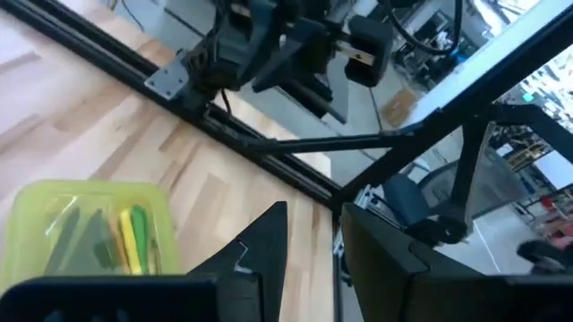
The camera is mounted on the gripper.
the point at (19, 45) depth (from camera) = 41.6 centimetres
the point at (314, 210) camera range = 60.8 centimetres
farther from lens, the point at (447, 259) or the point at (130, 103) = the point at (130, 103)
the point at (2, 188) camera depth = 30.1 centimetres
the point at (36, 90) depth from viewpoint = 38.9 centimetres
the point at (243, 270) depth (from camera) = 5.9 centimetres
